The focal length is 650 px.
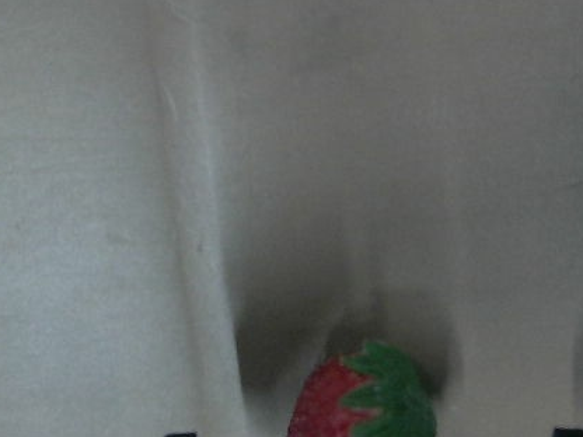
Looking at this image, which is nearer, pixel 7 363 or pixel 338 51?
pixel 338 51

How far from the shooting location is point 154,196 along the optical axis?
0.504 ft

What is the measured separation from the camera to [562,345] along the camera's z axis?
0.16 metres

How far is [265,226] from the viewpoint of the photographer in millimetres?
154

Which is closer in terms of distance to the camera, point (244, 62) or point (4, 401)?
point (244, 62)

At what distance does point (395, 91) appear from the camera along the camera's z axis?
0.476ft

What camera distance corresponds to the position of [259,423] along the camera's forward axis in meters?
0.17

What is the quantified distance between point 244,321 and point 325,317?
20mm

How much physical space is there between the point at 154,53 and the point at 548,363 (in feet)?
0.40

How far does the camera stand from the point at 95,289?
0.525 feet

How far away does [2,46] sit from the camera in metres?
0.15

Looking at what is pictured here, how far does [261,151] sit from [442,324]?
61 mm

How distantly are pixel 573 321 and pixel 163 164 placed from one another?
0.350 ft

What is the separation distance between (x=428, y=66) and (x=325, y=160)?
0.03 meters

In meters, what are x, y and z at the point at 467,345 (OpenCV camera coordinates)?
(0.044, 0.032, 0.161)

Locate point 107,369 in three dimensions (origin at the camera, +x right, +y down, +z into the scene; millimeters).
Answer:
(-46, 38, 165)

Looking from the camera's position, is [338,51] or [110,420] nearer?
[338,51]

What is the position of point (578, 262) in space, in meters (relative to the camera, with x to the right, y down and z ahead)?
(0.069, 0.011, 0.154)

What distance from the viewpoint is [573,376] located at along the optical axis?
0.531 ft

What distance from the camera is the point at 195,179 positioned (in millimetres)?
152

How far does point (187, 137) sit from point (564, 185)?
3.47 inches
